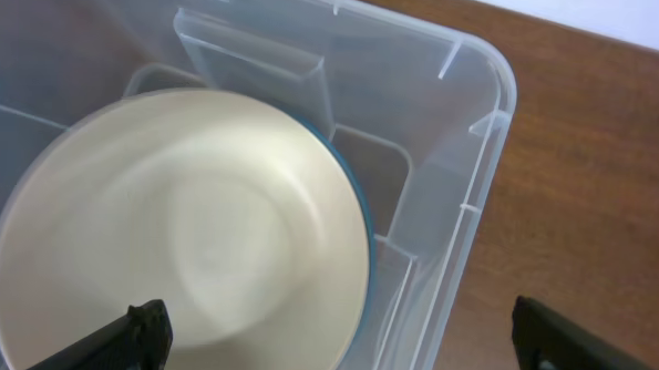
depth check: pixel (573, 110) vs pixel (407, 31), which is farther Pixel (573, 110)
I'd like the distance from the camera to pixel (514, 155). 0.29 m
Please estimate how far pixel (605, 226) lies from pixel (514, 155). 0.09 m
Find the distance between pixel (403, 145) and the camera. 0.29 m
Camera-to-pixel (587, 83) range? 0.30 m
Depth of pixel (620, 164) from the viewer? 0.28 m
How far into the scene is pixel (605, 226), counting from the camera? 0.28 m
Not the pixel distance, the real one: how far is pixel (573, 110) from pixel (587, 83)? 0.03 m
